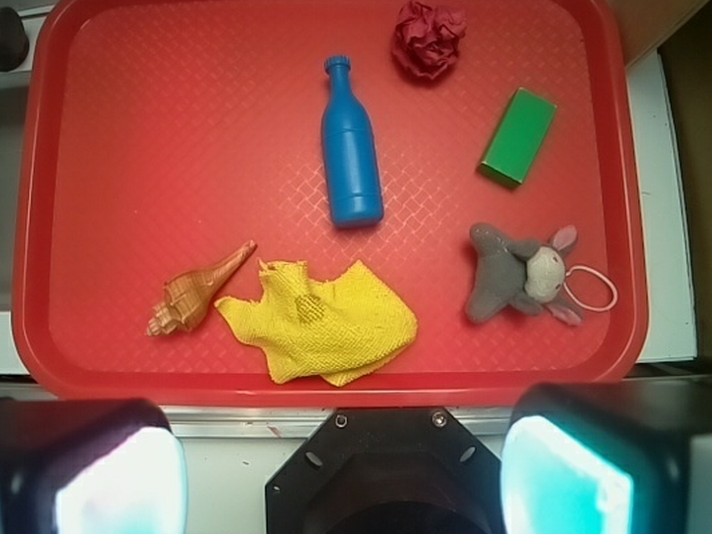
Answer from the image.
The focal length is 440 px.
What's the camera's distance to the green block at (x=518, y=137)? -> 29.2 cm
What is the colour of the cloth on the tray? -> Yellow
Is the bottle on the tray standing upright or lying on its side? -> Lying on its side
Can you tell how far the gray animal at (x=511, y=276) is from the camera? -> 26.9 cm
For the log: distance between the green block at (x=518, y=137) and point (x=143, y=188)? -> 25.6 cm
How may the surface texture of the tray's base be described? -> The base of the tray has a fine, woven-looking crosshatch texture.
